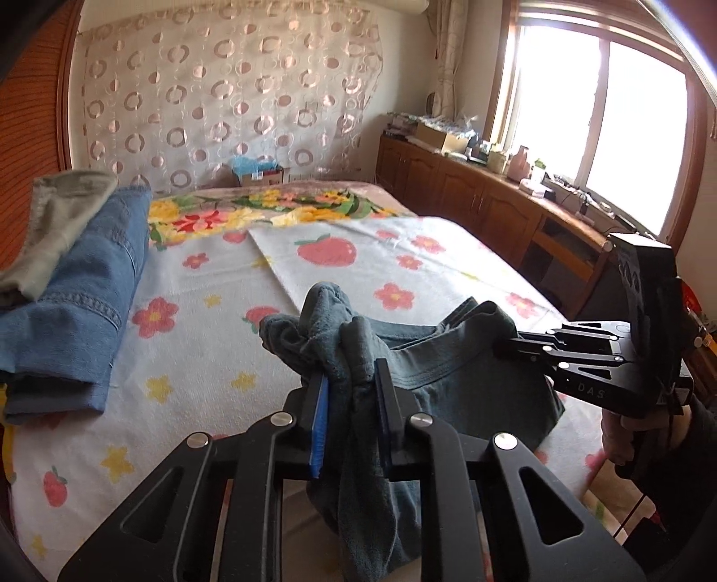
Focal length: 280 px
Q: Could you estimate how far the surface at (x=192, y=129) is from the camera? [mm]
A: 1291mm.
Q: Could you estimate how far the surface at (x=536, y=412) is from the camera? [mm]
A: 151mm.
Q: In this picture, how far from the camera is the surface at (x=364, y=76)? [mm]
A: 1483mm.
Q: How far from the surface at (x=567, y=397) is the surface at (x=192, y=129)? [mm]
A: 2023mm.
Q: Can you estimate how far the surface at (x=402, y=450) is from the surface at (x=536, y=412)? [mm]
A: 148mm.
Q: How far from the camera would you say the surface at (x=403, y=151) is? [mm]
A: 1711mm.
